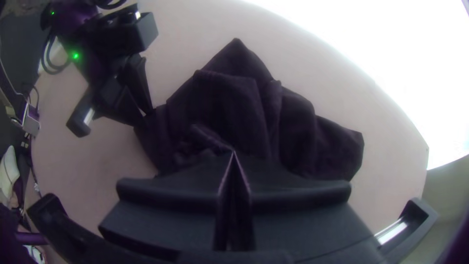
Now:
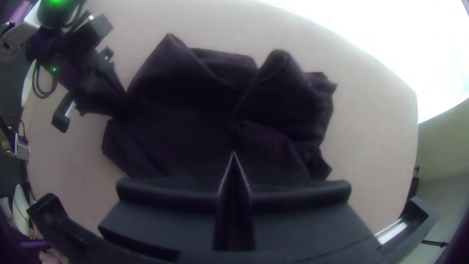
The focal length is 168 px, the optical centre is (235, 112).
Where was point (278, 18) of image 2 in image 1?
[348, 70]
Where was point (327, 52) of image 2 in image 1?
[378, 108]
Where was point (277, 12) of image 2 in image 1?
[347, 64]
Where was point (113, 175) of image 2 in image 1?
hidden
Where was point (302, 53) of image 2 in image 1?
[363, 107]
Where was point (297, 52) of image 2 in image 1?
[360, 105]
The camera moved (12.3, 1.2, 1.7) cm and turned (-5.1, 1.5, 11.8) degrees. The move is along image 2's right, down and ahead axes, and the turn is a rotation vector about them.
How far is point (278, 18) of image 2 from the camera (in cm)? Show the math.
Same point in image 1: (348, 70)
Lens distortion: too large to triangulate
Depth ≈ 25.9 cm
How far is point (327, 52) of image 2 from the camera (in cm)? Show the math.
Same point in image 1: (378, 108)
Lens distortion: too large to triangulate
Depth ≈ 23.5 cm
